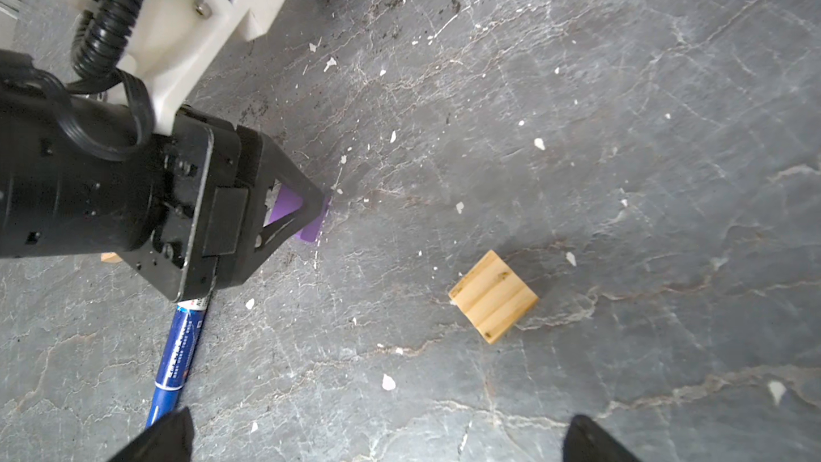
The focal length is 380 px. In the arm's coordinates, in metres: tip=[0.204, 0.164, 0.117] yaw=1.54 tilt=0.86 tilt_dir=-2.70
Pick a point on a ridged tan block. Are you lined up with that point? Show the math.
Ridged tan block: at (492, 296)
Going straight down, the gripper lands at: (476, 379)
Offset right in the picture ≈ 0.013 m
Offset up in the picture ≈ 0.036 m
Picture right, in the arm's axes = (cos(yaw), sin(yaw)) = (cos(1.54), sin(1.54)) = (0.031, 1.000)
Picture up, in the arm's axes = (-sin(yaw), cos(yaw)) = (-1.000, 0.031)
Move = offset right × picture right + offset up × picture up = 0.013 × (0.031, 1.000) + 0.036 × (-1.000, 0.031) = (-0.036, 0.014) m
Target = tip + move = (0.204, 0.164) + (-0.036, 0.014) = (0.168, 0.178) m
Distance to move = √((-0.036)² + 0.014²) = 0.039 m
Lined up (within 0.02 m)? 0.039 ≥ 0.02, so no
